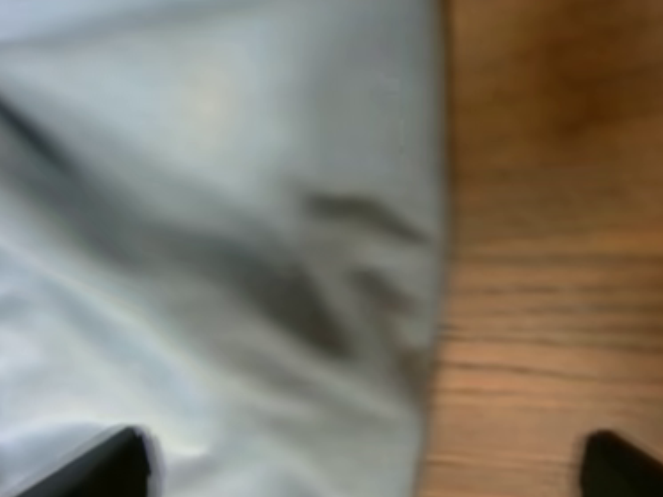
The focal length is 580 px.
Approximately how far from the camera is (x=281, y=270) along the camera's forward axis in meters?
0.163

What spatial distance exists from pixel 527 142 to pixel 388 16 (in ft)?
0.138

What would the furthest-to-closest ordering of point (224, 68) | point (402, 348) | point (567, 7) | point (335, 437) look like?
point (335, 437) → point (402, 348) → point (224, 68) → point (567, 7)

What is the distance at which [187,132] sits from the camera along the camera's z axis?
6.01 inches

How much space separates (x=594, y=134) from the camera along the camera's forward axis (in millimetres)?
124

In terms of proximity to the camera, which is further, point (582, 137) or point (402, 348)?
point (402, 348)

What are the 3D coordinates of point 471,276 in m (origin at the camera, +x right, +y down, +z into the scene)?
(0.036, 0.007, 0.147)

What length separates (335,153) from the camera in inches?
5.66

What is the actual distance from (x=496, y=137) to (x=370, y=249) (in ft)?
0.143

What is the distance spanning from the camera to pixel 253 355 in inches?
7.07

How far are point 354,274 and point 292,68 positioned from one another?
56 mm

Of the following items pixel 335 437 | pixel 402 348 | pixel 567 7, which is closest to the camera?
pixel 567 7

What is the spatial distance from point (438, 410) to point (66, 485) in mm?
118

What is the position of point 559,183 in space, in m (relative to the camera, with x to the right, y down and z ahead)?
(0.053, -0.015, 0.131)

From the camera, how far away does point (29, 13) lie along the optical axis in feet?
0.496

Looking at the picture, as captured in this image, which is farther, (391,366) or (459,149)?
(391,366)

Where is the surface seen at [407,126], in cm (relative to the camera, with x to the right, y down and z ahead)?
(1.8, -2.9, 13.5)

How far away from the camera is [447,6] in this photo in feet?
0.400

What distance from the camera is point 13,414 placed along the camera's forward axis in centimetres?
22.4

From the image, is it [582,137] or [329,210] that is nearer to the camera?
[582,137]

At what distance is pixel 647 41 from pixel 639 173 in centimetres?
2.8

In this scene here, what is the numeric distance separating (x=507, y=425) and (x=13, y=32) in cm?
17.2

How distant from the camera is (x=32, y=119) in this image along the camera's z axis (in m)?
0.165
